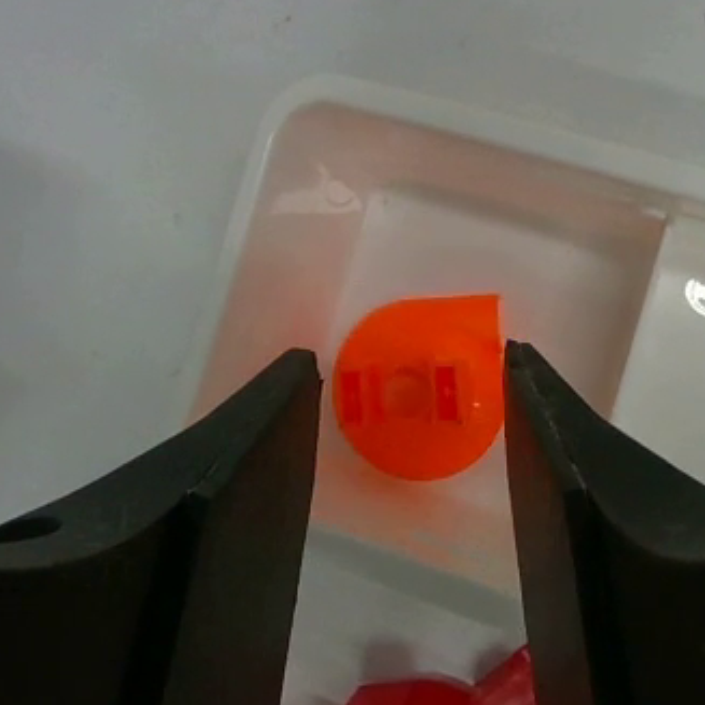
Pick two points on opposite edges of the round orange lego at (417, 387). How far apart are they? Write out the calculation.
Real span ≈ 4.8 cm
Endpoints: (415, 297), (420, 479)
Span in the image = sqrt((420 - 415)^2 + (479 - 297)^2) = 182 px
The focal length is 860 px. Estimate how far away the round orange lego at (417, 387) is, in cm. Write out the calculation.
Depth = focal length * real span / span in the image = 860 * 4.8 / 182 = 22.7 cm
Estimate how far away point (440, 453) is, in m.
0.219
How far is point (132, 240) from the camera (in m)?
0.255
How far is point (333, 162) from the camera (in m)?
0.205
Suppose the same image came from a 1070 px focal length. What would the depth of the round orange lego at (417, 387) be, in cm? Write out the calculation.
Depth = focal length * real span / span in the image = 1070 * 4.8 / 182 = 28.2 cm
